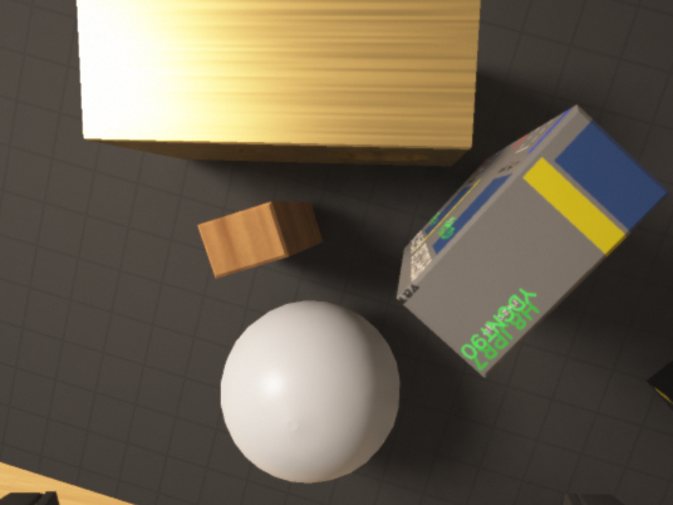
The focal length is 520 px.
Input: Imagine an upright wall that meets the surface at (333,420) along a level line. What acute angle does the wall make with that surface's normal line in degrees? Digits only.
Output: 23
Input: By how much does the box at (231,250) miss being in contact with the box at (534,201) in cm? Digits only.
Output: 3.0
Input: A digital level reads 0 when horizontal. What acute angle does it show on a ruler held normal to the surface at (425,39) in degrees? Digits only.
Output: 90
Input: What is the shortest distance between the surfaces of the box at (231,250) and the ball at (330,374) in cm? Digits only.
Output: 1.5
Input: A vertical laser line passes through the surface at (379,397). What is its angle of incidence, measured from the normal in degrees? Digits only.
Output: 56
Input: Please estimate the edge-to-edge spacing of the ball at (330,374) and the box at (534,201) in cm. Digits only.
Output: 2.3
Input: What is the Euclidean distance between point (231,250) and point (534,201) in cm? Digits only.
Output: 8.2
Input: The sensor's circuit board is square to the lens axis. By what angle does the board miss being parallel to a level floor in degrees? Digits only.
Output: 10
